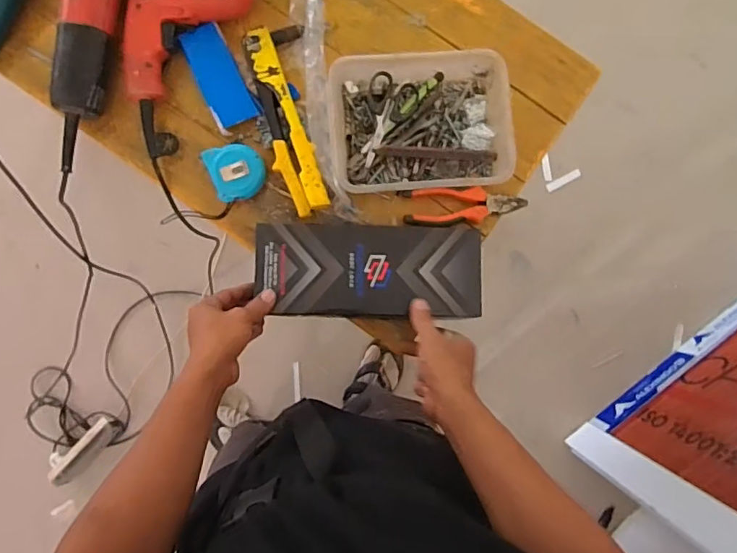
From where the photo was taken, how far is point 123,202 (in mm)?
1265

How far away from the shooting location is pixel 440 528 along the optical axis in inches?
13.06

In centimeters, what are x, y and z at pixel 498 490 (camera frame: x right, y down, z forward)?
(12.1, 20.0, 49.0)

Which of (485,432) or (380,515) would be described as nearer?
(380,515)

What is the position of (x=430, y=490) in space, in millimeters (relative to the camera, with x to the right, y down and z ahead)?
(47, 163, 401)

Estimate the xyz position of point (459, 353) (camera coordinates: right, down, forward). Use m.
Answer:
(0.101, 0.084, 0.577)

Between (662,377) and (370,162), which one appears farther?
(662,377)

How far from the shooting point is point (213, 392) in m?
0.530

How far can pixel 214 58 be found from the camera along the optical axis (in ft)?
2.225

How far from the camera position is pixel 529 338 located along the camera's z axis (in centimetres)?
151.4

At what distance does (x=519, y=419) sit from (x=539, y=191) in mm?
638

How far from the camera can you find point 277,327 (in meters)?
1.561

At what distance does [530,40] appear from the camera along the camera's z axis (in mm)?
708

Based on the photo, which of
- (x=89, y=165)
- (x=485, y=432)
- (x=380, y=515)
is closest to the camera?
(x=380, y=515)

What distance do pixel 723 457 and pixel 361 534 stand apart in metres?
1.022

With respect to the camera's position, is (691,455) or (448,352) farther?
(691,455)

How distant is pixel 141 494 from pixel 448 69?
1.924ft

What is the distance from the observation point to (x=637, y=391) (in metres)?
1.365

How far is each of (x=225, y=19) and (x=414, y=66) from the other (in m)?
0.251

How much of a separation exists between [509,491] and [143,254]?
1.108m

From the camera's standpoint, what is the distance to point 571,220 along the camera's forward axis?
148.7 cm

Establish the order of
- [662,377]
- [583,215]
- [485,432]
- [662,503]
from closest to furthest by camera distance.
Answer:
[485,432] < [662,503] < [662,377] < [583,215]

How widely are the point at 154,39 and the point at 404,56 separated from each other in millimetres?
311
